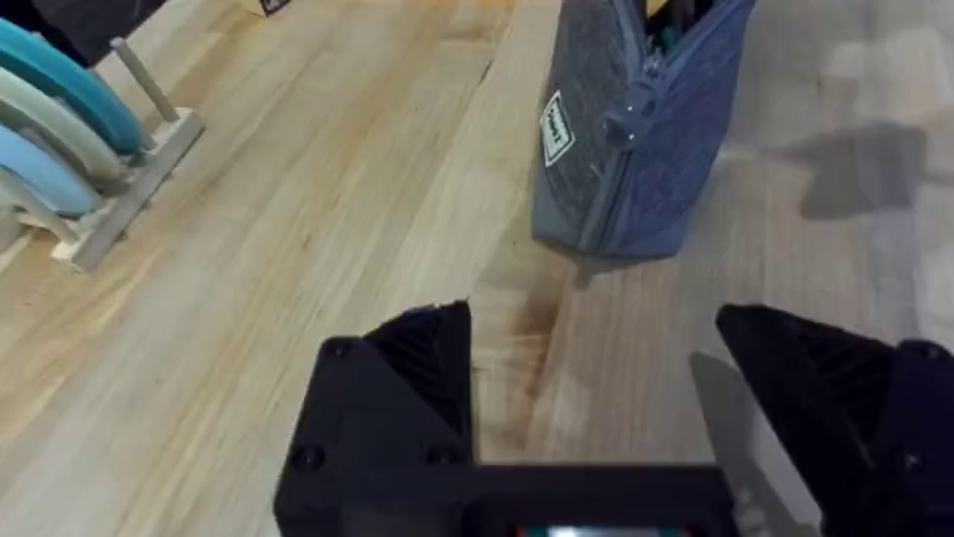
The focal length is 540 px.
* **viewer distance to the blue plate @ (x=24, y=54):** 26.1 centimetres
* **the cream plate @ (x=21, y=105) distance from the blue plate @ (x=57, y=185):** 4.0 centimetres
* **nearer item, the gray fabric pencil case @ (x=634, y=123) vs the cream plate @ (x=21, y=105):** The gray fabric pencil case
